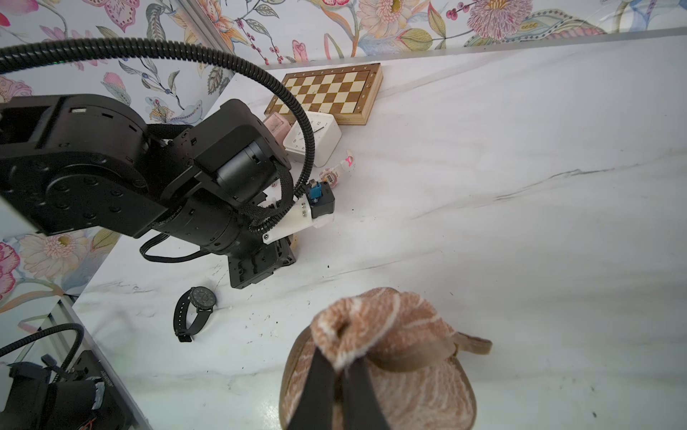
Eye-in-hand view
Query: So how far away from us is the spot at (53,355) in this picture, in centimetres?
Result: 48.4 cm
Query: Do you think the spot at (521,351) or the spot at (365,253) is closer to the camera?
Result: the spot at (521,351)
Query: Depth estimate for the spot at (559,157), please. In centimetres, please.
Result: 29.9 cm
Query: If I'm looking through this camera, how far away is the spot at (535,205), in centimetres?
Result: 28.5 cm
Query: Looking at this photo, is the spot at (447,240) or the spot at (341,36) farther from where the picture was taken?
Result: the spot at (341,36)
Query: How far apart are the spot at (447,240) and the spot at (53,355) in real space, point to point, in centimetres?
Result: 77.0 cm
